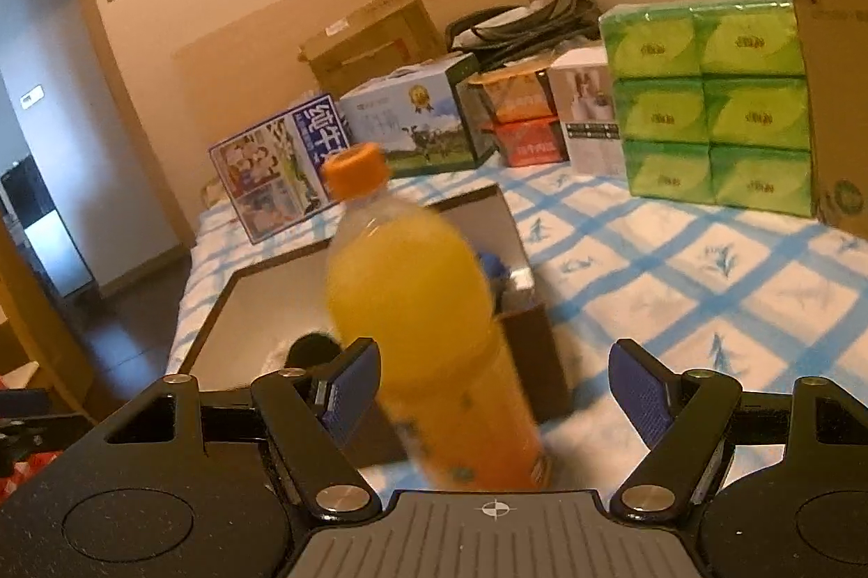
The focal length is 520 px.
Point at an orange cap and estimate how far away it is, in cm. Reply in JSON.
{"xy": [358, 170], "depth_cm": 24.3}
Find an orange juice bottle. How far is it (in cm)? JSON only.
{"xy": [405, 280], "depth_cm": 24.9}
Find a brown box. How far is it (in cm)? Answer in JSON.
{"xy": [393, 32], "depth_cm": 155.7}
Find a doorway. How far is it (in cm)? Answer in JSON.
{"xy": [56, 167], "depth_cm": 223.1}
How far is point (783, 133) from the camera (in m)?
0.511
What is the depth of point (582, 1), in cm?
155.7
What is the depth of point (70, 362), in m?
1.560
